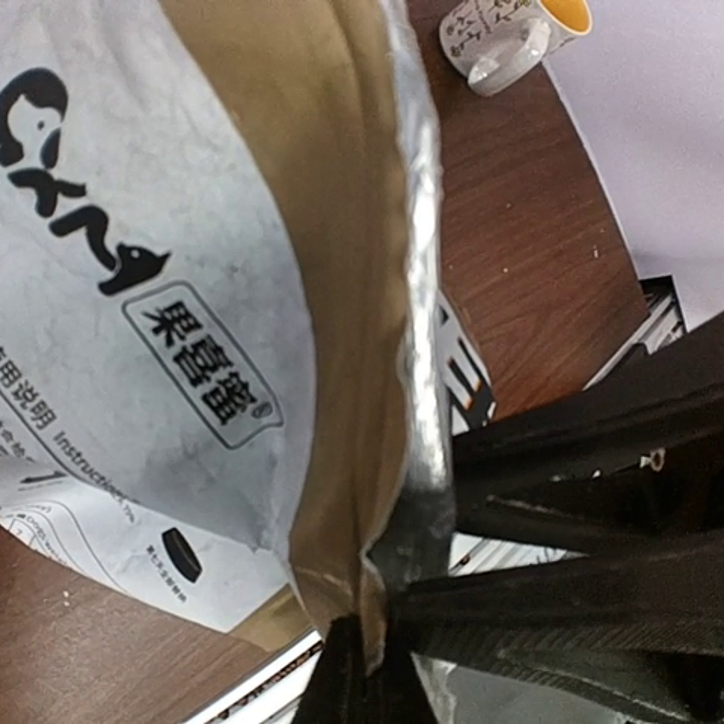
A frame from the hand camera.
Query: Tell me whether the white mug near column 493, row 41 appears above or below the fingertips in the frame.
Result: Above.
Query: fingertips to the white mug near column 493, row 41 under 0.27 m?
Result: No.
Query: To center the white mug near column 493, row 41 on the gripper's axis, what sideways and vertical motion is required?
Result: Right 0.108 m; up 0.198 m.
